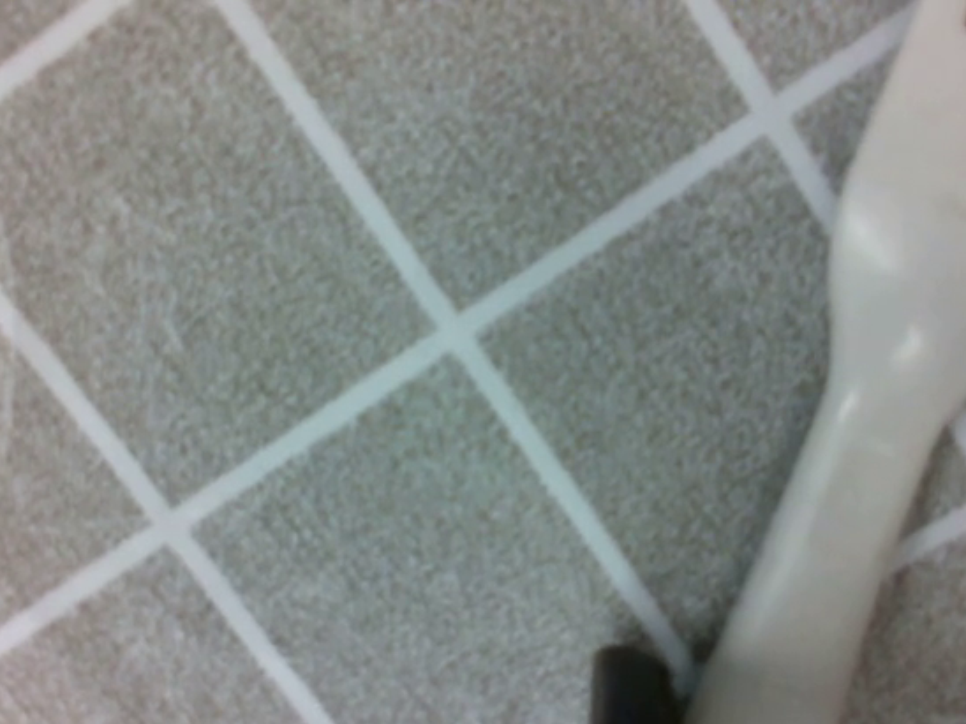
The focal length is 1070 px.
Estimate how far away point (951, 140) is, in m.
0.105
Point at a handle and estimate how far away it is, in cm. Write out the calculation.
Position in the image: (767, 707)
Edge pixels: (742, 593), (864, 633)
Apparent size = √((864 − 742)² + (633 − 593)²) = 128 px
True size ≈ 1.3 cm
Distance from the camera = focal length × true size ÷ apparent size = 1070 × 1.3 ÷ 128 = 10.9 cm
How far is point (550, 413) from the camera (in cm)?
11.6
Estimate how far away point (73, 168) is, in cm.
11.3
